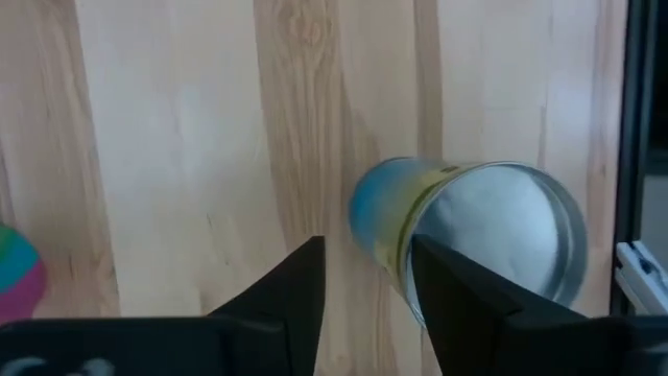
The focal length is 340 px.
gripper has to go left to reach the can seen at (413, 197)?
nope

By how much should the gripper move forward to bring its tips level with the can seen at (413, 197)? Tell me briefly.
0.011 m from the fingertips.

